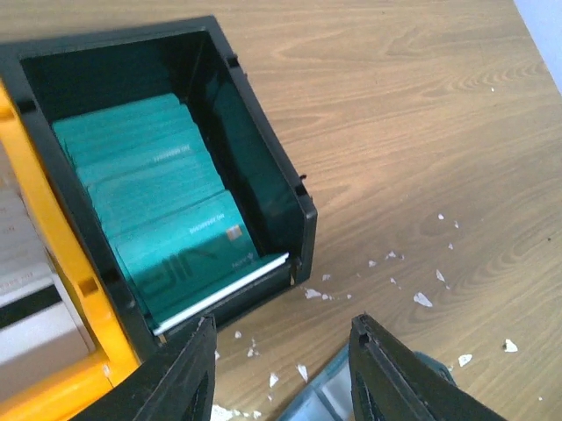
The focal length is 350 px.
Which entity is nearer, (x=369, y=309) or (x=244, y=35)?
(x=369, y=309)

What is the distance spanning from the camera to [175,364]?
0.222ft

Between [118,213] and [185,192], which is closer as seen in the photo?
[118,213]

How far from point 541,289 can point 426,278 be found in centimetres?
17.2

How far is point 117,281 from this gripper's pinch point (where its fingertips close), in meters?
0.10

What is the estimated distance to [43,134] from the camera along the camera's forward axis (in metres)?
0.16

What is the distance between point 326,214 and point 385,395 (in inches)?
9.28

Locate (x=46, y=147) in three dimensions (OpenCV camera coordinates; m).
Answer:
(-0.108, -0.031, 0.158)

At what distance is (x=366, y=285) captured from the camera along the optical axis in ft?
0.98

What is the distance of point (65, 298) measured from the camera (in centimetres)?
20.0

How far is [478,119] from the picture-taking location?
42.1 cm

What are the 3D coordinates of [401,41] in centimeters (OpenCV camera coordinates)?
(14.3, -20.3, 40.1)

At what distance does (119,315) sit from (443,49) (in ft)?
1.53

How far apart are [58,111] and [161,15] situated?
13.3 cm

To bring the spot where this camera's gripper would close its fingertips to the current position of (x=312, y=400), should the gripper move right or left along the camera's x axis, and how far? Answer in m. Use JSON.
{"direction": "right", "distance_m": 0.023}

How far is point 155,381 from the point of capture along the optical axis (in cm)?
6.1

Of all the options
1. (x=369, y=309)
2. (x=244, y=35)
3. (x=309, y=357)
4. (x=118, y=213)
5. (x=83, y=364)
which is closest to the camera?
(x=83, y=364)

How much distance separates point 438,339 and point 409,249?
0.284 feet

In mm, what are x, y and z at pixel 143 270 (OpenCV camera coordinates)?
(-88, 36, 221)

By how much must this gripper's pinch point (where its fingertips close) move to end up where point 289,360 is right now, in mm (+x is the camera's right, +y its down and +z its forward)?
(6, 75, 162)

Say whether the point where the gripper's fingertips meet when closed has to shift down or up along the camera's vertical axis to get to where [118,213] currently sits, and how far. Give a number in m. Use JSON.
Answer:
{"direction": "up", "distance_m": 0.035}

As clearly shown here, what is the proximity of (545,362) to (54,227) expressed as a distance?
1.519 ft

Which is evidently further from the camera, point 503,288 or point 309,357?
point 503,288

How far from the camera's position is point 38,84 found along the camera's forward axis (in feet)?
0.61

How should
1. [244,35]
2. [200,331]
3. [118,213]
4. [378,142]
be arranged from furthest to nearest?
[378,142], [244,35], [118,213], [200,331]

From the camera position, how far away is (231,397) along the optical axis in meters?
0.24

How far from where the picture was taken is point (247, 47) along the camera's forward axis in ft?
1.03
